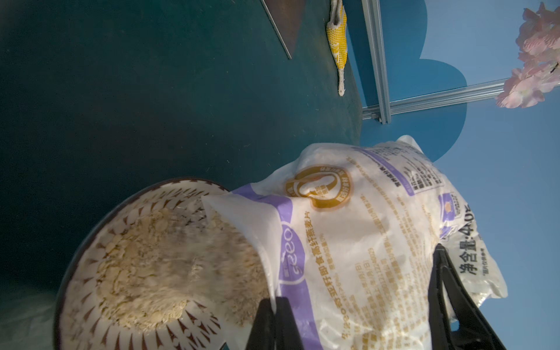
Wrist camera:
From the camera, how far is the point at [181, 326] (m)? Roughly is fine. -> 0.14
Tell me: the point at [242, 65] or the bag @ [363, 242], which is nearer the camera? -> bag @ [363, 242]
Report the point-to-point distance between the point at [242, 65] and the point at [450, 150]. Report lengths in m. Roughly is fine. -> 0.71
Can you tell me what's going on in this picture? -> A gripper is holding a white and purple printed bag over a patterned bowl of pale flakes on a dark tabletop, as if pouring them in.
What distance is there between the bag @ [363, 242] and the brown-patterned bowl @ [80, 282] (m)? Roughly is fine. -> 0.13
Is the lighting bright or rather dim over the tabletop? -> Rather dim
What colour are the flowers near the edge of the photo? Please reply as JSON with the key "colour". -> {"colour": "pink"}
